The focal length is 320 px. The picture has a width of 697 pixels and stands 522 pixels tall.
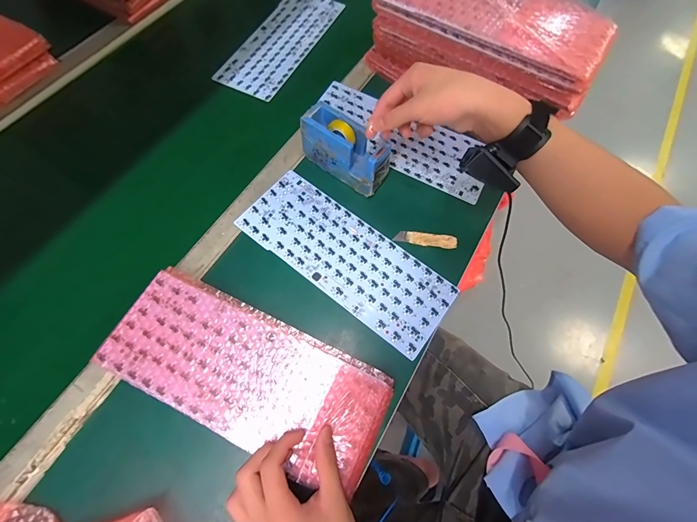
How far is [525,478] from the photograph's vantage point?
43.0 centimetres

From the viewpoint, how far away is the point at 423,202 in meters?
0.50

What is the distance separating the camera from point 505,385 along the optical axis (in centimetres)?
52.5

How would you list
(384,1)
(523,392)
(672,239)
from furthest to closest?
1. (523,392)
2. (384,1)
3. (672,239)

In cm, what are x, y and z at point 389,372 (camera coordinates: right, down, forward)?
(5.1, 14.0, 40.2)

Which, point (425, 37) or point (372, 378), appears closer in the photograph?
point (372, 378)

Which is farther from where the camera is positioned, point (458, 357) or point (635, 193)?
point (458, 357)

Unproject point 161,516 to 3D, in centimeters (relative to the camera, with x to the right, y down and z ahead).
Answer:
(-18.6, 25.5, 32.0)

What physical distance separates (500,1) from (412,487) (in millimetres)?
901

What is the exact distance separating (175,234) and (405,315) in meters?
0.48

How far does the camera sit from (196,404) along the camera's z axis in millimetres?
349

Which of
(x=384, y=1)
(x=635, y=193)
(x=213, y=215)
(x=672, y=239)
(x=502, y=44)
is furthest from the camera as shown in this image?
(x=213, y=215)

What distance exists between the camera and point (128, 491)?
0.32m

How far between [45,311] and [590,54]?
0.83 meters

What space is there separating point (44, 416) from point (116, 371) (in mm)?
95

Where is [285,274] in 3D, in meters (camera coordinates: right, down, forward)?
(-0.086, 0.019, 0.440)

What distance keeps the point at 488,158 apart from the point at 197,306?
38.3 cm

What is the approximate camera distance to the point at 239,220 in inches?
18.25

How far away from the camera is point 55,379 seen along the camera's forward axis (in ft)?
1.43

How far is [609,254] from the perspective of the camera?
38.4cm

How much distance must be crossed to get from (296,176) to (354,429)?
0.36 metres

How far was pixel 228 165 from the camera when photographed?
0.68m

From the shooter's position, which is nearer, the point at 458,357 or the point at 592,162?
the point at 592,162
